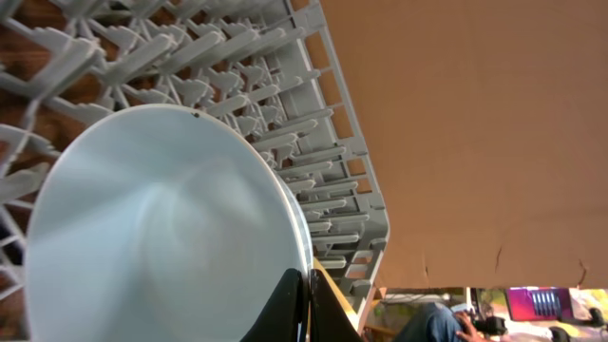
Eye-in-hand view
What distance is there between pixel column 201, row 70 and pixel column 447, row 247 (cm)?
49.9 centimetres
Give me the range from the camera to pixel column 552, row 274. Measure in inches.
19.6 inches
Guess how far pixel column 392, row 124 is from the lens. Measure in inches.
19.4 inches
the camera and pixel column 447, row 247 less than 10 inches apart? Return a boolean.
false
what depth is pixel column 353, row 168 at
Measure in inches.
18.5 inches
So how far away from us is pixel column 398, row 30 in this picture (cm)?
43.6 centimetres
